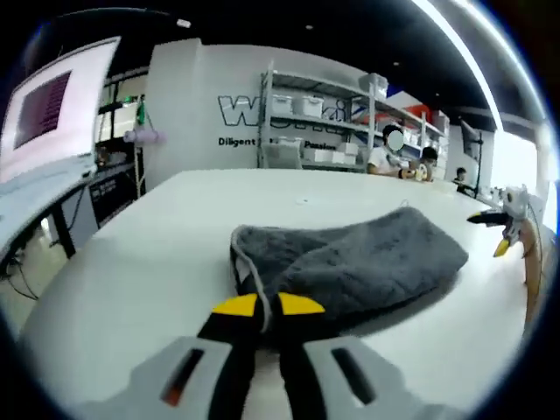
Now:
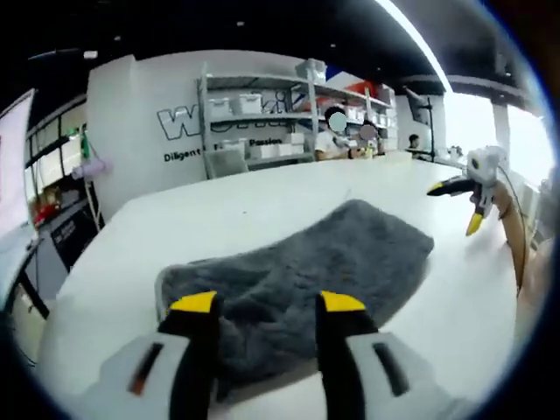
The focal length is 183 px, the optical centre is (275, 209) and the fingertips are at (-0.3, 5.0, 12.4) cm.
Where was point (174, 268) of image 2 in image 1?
[250, 228]
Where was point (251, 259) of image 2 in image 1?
[323, 234]
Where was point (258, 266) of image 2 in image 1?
[329, 240]
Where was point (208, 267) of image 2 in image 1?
[283, 233]
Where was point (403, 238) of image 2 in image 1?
[445, 245]
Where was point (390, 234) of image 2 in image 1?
[435, 239]
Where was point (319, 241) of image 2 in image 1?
[378, 233]
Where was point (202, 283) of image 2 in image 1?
[277, 245]
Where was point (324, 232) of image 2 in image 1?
[382, 226]
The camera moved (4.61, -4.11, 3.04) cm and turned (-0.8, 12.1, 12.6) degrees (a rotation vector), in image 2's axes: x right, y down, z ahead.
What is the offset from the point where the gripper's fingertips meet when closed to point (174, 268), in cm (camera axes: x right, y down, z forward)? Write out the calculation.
Match in image 1: (250, 228)
Lens distortion: too large to triangulate
Depth: about 19.0 cm
Right of the camera: about -12.2 cm
Down from the camera: about 7.2 cm
Offset = (right, down, depth) - fingertips = (-12.2, 7.2, 19.0) - (-0.3, 5.0, 12.4) = (-11.9, 2.2, 6.6) cm
Is that point where the fingertips would close? no
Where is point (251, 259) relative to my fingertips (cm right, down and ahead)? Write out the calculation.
Match in image 1: (323, 234)
Lens distortion: small
Without the rotation = (323, 234) rotated by (0.8, -12.1, -12.6) degrees = (287, 224)
Shift in x = 287 - 251 = 36 px
Pixels from centre = 287 - 275 = 12 px
Depth = (focal length * move right - pixels from centre * move ahead) / shift = (183 * 4.61 - 12 * 3.04) / 36 = (843.63 - 36.48) / 36 = 807.15 / 36 = 22.4 cm
Right of the camera: about -3.0 cm
Down from the camera: about 6.3 cm
Offset = (right, down, depth) - fingertips = (-3.0, 6.3, 22.4) - (-0.3, 5.0, 12.4) = (-2.7, 1.3, 10.0) cm
Is that point where the fingertips would close? no
